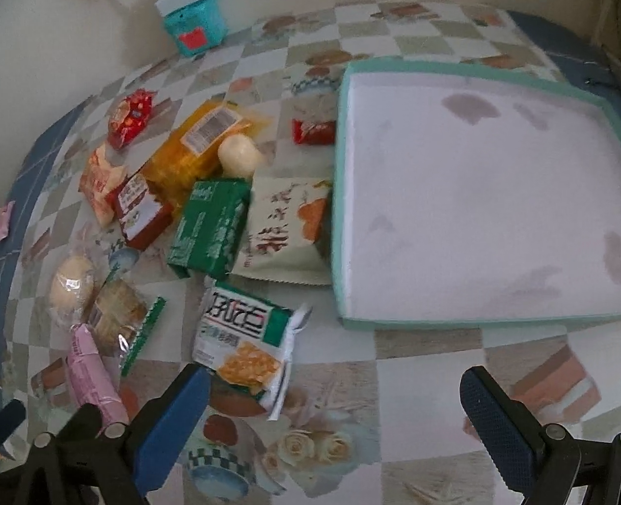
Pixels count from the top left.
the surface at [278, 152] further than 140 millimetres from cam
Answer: yes
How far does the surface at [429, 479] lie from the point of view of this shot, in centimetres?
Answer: 12.3 centimetres
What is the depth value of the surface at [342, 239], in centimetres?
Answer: 17.2 centimetres
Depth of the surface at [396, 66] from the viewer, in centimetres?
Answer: 23.2 centimetres
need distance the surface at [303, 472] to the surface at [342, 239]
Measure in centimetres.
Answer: 13.9 centimetres
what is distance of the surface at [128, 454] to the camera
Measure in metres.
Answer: 0.054 metres
